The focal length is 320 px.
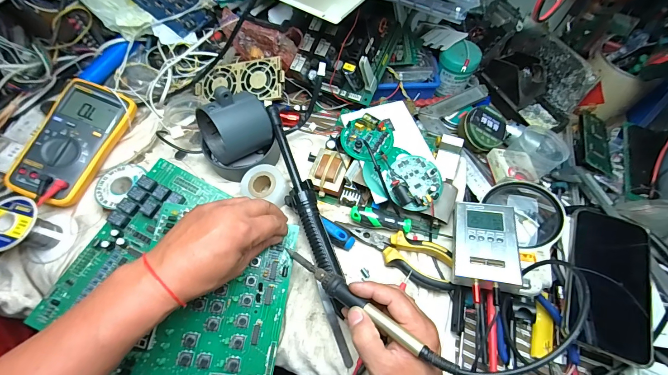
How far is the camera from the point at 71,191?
428 mm

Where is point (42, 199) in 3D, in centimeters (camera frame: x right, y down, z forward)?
(-37.1, 1.5, 40.6)

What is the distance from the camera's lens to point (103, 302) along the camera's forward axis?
254 mm

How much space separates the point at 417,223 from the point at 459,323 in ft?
0.423

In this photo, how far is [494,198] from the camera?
1.429 ft

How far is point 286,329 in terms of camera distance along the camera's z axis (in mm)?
368

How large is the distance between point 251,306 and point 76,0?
575 millimetres

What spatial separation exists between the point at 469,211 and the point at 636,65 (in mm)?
304

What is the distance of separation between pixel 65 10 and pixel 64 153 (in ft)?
0.870

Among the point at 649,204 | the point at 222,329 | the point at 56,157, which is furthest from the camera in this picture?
the point at 56,157

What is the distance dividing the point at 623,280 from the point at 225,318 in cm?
45.2

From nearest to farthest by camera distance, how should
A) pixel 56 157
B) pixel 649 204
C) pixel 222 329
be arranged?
pixel 222 329, pixel 649 204, pixel 56 157

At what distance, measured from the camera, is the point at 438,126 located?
1.611 feet

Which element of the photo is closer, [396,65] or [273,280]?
[273,280]

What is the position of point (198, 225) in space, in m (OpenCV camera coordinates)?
(-0.126, 0.035, 0.296)

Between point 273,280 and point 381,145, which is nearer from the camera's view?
point 273,280

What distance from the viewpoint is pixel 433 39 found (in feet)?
1.706

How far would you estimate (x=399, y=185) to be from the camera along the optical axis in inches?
15.58

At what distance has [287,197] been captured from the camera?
43.4 centimetres

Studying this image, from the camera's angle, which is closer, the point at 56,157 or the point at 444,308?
the point at 444,308

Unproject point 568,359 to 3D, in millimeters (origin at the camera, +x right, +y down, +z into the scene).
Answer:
(261, 192, 356)

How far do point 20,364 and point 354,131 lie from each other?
0.388m

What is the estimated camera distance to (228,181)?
46.8 cm
